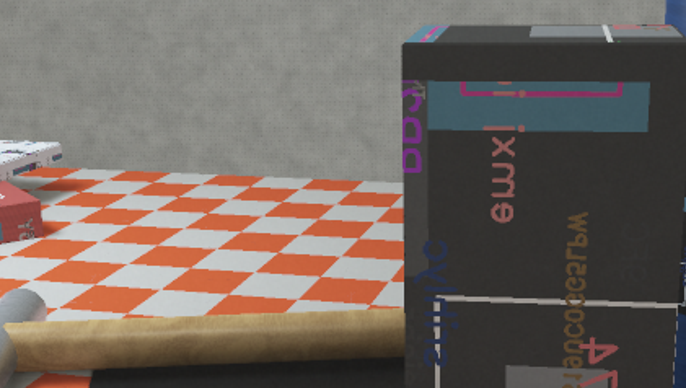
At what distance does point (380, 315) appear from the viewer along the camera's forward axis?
0.56 meters

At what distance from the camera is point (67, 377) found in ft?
1.85

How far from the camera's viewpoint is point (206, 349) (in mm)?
558

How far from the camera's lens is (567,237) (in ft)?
1.37

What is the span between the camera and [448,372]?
43.8 centimetres

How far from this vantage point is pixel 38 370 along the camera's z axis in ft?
1.85

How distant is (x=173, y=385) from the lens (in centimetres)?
54.8

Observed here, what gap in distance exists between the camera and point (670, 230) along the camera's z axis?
0.41 metres

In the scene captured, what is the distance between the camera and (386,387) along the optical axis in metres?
0.54
